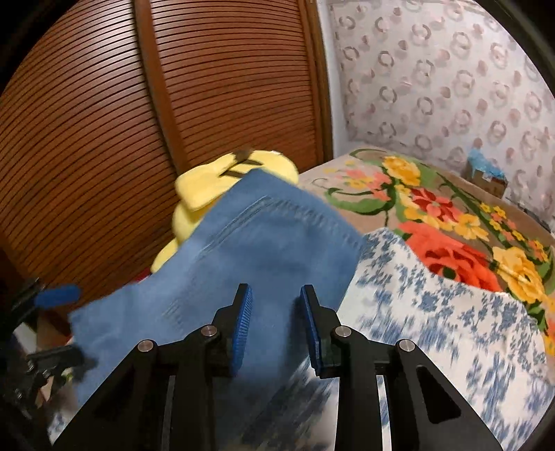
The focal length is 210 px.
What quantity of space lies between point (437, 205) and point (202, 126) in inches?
31.75

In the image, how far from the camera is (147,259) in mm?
561

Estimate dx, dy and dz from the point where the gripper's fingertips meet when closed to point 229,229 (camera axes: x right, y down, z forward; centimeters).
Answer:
(-2.8, -4.3, 0.2)

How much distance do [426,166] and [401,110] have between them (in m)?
0.780

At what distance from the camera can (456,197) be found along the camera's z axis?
0.631 meters

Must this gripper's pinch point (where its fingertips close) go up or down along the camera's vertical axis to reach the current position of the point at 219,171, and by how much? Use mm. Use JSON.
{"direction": "up", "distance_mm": 183}

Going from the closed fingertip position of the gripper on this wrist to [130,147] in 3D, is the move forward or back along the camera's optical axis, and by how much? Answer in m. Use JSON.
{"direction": "forward", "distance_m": 0.274}

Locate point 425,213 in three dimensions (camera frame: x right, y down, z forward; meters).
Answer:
(0.494, -0.085, 0.579)

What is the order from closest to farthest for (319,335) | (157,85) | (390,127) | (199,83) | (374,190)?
(319,335) → (157,85) → (199,83) → (374,190) → (390,127)

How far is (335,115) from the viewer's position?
5.350ft

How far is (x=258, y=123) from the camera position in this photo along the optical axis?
0.632 m

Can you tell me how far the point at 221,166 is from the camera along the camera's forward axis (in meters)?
0.448

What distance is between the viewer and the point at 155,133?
43.5cm

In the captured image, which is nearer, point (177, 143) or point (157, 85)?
point (157, 85)

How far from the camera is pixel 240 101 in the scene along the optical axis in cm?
55.3

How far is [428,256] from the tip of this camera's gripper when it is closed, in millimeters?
504

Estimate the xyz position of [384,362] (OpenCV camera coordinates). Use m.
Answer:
(0.041, 0.046, 0.064)

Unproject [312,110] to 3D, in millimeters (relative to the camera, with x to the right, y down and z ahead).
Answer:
(166, -541, 790)

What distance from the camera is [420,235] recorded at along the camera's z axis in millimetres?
505

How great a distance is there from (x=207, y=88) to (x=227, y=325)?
0.602 metres

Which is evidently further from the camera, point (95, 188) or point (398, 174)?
point (398, 174)

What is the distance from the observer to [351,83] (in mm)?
1334

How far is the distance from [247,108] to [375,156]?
643mm

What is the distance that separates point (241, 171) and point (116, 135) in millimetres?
321

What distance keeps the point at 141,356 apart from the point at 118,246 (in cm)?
55.0

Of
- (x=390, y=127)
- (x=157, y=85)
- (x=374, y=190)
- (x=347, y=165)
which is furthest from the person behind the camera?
(x=390, y=127)

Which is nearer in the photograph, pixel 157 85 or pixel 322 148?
pixel 157 85
